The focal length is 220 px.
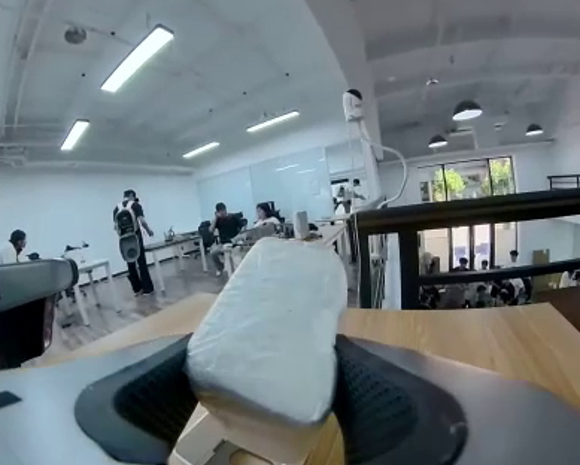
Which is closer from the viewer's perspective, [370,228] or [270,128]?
[370,228]

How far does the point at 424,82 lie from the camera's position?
13.463 feet

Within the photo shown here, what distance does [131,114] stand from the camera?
383.8 centimetres

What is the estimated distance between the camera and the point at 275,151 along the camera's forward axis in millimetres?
5457

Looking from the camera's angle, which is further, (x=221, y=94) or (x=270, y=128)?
(x=270, y=128)

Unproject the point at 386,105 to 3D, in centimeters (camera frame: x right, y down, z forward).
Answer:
(248.6, -317.4, 507.3)

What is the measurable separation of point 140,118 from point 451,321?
594.8cm

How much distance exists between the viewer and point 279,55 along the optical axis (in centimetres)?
329.2

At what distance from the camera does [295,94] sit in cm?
475.1

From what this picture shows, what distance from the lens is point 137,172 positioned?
16.897 feet

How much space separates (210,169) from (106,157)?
2.727 m

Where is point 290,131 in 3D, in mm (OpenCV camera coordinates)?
(30, -2495, 5322)

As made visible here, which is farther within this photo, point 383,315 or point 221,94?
point 221,94

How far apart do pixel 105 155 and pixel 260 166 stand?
3886mm

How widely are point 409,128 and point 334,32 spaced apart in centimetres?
556.9

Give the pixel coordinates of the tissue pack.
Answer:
(263, 310)

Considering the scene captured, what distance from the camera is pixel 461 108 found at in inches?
114.59

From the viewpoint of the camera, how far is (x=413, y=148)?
221.98 inches
